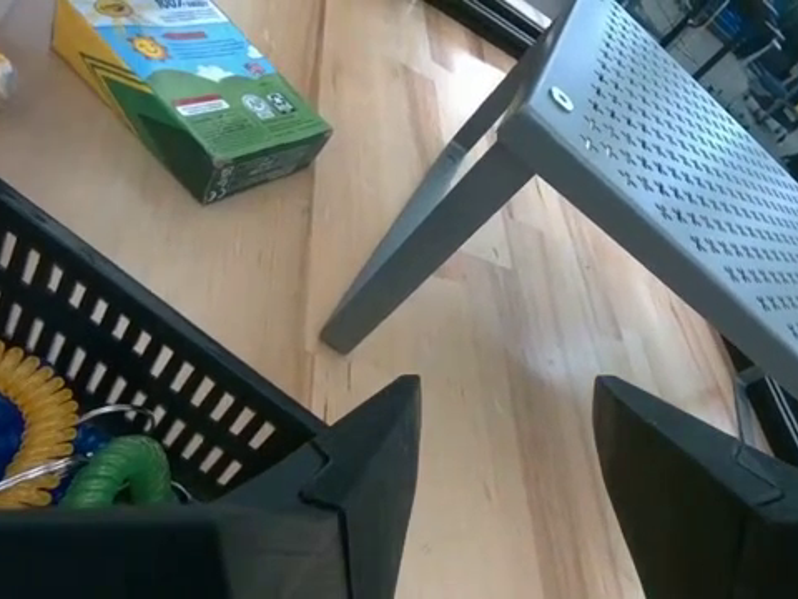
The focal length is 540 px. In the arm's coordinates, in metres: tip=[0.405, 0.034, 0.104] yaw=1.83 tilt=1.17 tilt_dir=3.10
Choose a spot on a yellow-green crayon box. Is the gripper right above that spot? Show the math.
Yellow-green crayon box: at (162, 55)
Spot straight below the gripper: (299, 545)
Error right in the image ≈ -0.112 m
Error up in the image ≈ 0.171 m
Image right, in the arm's axes = (cos(yaw), sin(yaw)) = (cos(1.83), sin(1.83)) = (-0.256, 0.967)
Image up, in the arm's axes = (-sin(yaw), cos(yaw)) = (-0.967, -0.256)
Move = error right × image right + error up × image up = -0.112 × (-0.256, 0.967) + 0.171 × (-0.967, -0.256) = (-0.137, -0.152) m
Target = tip + move = (0.405, 0.034) + (-0.137, -0.152) = (0.268, -0.118) m
Distance to move = √((-0.137)² + (-0.152)²) = 0.205 m
Lined up (within 0.02 m)? 0.205 ≥ 0.02, so no
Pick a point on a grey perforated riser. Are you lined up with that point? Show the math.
Grey perforated riser: at (645, 157)
Spot straight below the gripper: (299, 545)
Error right in the image ≈ 0.050 m
Error up in the image ≈ 0.103 m
Image right, in the arm's axes = (cos(yaw), sin(yaw)) = (cos(1.83), sin(1.83)) = (-0.256, 0.967)
Image up, in the arm's axes = (-sin(yaw), cos(yaw)) = (-0.967, -0.256)
Move = error right × image right + error up × image up = 0.050 × (-0.256, 0.967) + 0.103 × (-0.967, -0.256) = (-0.112, 0.022) m
Target = tip + move = (0.405, 0.034) + (-0.112, 0.022) = (0.293, 0.056) m
Distance to move = √((-0.112)² + 0.022²) = 0.114 m
Lined up (within 0.02 m)? 0.114 ≥ 0.02, so no
